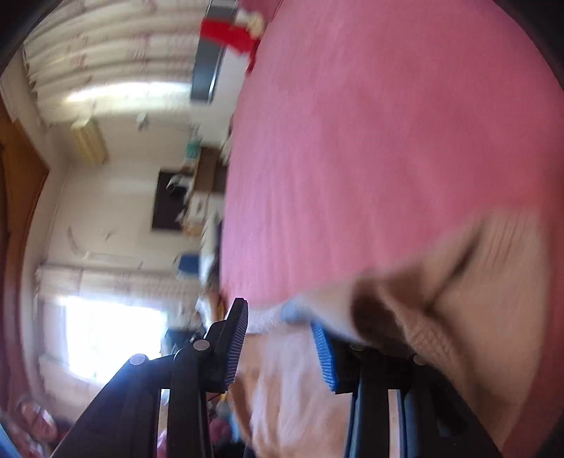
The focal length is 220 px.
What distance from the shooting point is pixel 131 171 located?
7.070 ft

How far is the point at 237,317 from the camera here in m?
0.100

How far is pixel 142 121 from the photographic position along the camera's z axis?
1.630 metres

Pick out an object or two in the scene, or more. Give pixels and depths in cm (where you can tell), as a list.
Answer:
- sweater [486,275]
- bed [388,123]: 10.1 cm

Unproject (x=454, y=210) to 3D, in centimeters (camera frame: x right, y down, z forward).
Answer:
(7.3, -1.4, 6.6)

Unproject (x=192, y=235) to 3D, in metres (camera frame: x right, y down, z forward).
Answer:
(-0.875, -0.088, 2.138)

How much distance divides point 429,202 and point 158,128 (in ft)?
8.059

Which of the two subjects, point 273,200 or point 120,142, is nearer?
point 273,200

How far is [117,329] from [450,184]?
2728mm

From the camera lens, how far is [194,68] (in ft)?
3.910

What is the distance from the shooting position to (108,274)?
1.790m

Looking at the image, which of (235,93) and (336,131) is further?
(235,93)

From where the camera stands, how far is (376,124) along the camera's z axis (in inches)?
4.36

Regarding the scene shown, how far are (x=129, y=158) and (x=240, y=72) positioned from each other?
6.103 feet

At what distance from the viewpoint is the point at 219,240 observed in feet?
5.213

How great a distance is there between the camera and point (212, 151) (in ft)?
7.170

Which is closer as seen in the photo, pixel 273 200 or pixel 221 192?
pixel 273 200

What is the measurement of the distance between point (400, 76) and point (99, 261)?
2.646 meters
